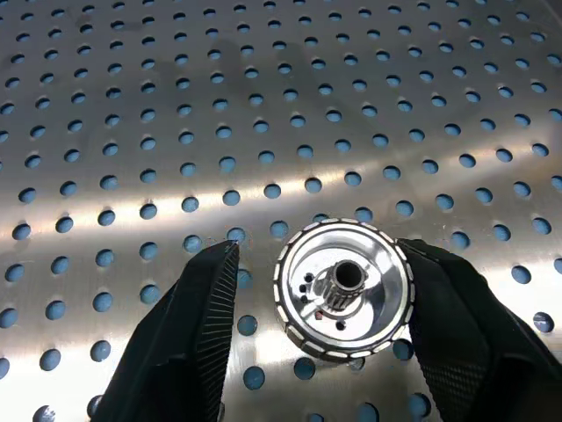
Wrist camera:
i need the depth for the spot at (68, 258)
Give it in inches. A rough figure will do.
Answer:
5 in or so.
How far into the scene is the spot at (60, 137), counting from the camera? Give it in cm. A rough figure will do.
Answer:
It's roughly 15 cm from the lens.
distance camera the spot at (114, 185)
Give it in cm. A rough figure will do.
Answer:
Roughly 14 cm from the viewpoint.
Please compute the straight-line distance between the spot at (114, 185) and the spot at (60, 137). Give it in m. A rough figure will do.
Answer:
Roughly 0.04 m.
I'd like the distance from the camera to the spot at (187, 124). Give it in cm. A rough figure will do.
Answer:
About 15 cm from the camera.
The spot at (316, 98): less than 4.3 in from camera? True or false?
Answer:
False
